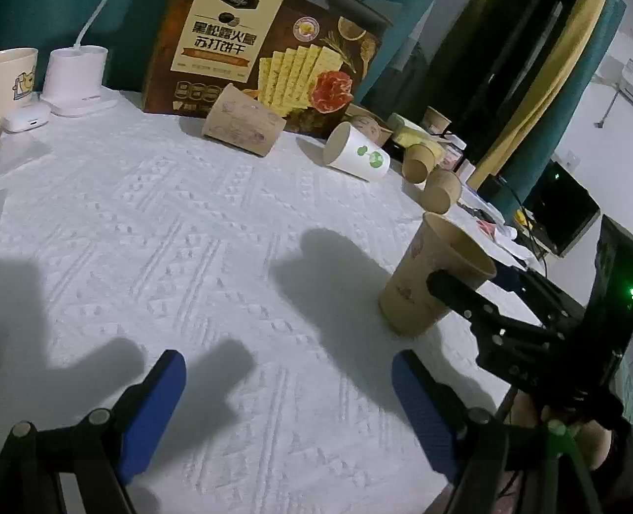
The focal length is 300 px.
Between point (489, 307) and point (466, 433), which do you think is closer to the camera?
point (466, 433)

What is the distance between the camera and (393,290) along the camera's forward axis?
9.32 inches

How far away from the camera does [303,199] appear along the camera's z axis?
0.32 m

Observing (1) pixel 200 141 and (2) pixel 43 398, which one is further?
(1) pixel 200 141

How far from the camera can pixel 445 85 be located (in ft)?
3.62

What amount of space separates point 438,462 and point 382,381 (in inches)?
5.28

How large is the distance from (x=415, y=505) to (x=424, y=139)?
2.081ft

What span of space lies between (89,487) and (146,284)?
0.463ft

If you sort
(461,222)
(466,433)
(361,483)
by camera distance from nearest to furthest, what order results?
(466,433) → (361,483) → (461,222)

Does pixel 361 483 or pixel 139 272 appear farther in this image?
pixel 139 272

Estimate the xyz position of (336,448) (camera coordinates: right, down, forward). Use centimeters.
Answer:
(1.4, 10.8, 14.8)

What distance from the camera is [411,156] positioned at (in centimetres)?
55.0

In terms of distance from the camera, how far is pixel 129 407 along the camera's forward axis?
68 millimetres

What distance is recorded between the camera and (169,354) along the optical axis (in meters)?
0.10

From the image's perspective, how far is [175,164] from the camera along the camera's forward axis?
0.26m

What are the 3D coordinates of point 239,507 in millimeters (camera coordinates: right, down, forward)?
(-33, 116, 102)

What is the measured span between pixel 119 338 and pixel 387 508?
182mm

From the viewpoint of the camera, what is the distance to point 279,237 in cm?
25.8

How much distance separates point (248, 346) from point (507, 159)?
1290 mm

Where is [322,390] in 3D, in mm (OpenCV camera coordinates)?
(5, 81, 172)

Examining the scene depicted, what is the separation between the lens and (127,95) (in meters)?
0.34

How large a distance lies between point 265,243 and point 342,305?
7.9cm

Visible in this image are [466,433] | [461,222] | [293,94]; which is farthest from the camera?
[461,222]
